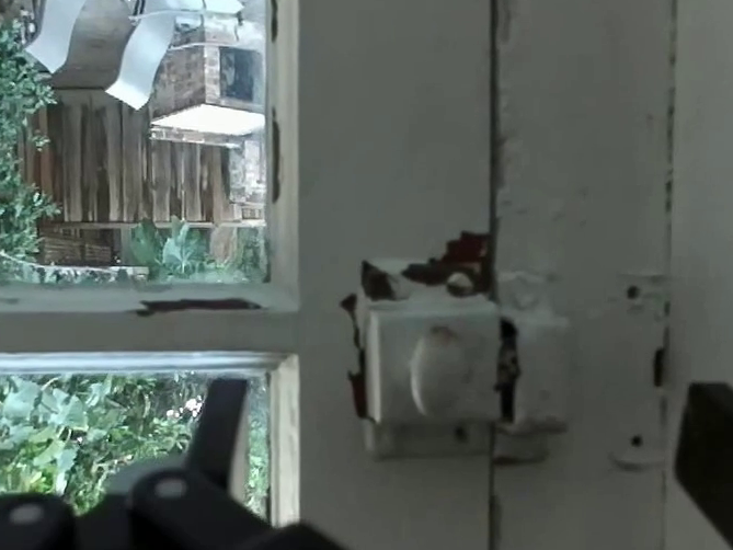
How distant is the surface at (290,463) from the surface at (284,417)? 1.2cm.
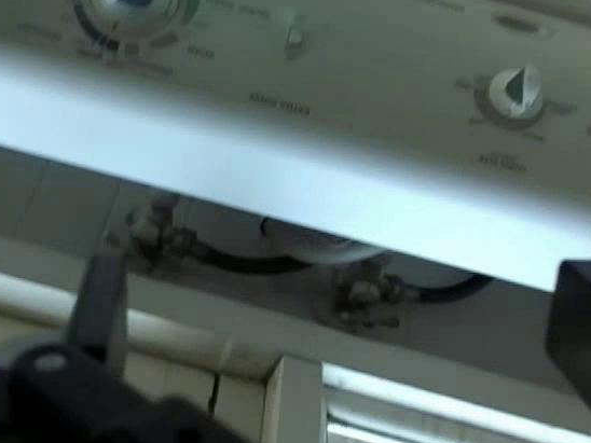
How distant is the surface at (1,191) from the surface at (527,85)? 50.6cm.
